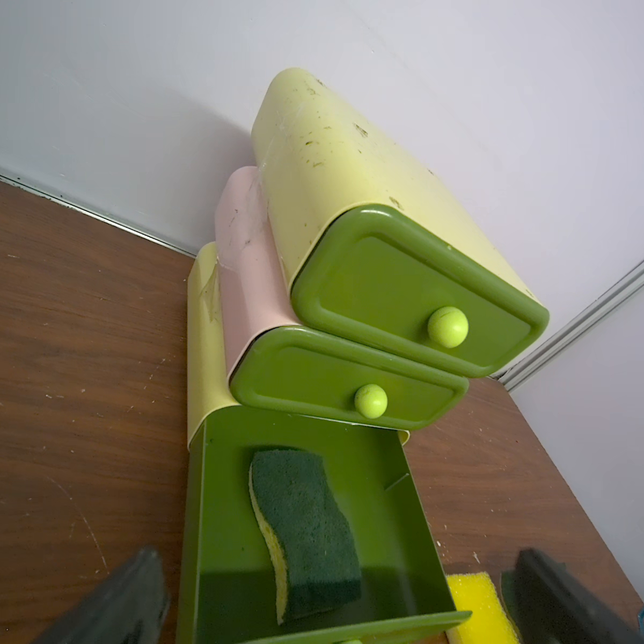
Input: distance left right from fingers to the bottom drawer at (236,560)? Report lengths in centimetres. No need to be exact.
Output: 7 cm left
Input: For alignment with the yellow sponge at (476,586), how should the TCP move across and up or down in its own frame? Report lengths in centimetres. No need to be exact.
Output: 13 cm right, 25 cm down
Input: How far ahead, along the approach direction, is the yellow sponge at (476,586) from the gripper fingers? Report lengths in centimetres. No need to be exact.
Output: 14 cm
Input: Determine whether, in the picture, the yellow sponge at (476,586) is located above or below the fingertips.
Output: below
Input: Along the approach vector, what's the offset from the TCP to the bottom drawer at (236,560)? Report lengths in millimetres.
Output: 94 mm
